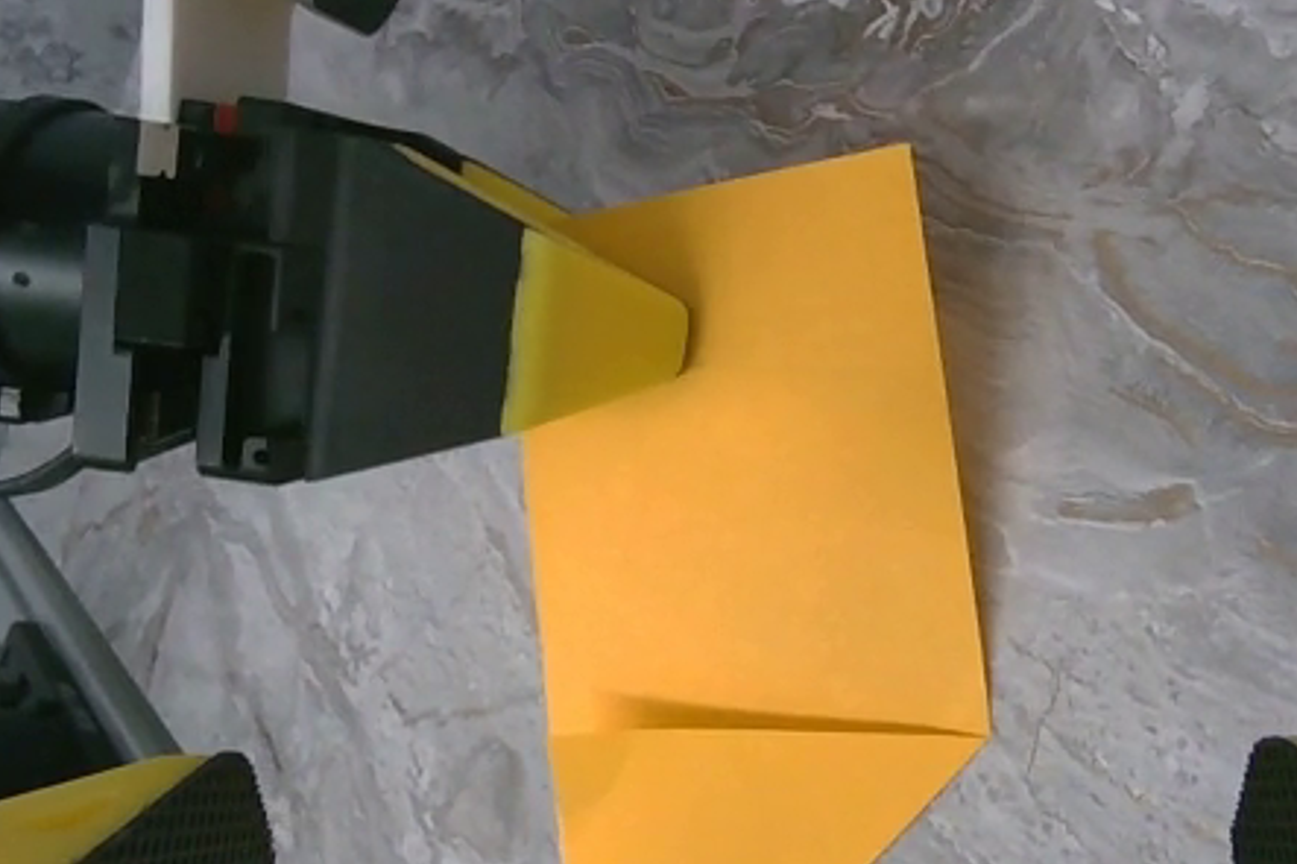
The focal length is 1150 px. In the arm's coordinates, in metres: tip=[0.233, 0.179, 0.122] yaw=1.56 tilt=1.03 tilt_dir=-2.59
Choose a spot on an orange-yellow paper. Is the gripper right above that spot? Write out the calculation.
Orange-yellow paper: pixel (750, 549)
Spot straight below the gripper: (1243, 792)
Gap right in the image ≈ -0.079 m
Gap up in the image ≈ 0.046 m
Image right, in the arm's axes = (cos(yaw), sin(yaw)) = (cos(1.56), sin(1.56)) = (0.011, 1.000)
Image up, in the arm's axes = (-sin(yaw), cos(yaw)) = (-1.000, 0.011)
Move = gap right * image right + gap up * image up = -0.079 * (0.011, 1.000) + 0.046 * (-1.000, 0.011) = (-0.047, -0.078) m
Target = tip + move = (0.233, 0.179) + (-0.047, -0.078) = (0.186, 0.101) m
Length of the move = sqrt((-0.047)^2 + (-0.078)^2) = 0.091 m
Lined up (within 0.02 m)? 0.091 >= 0.02, so no
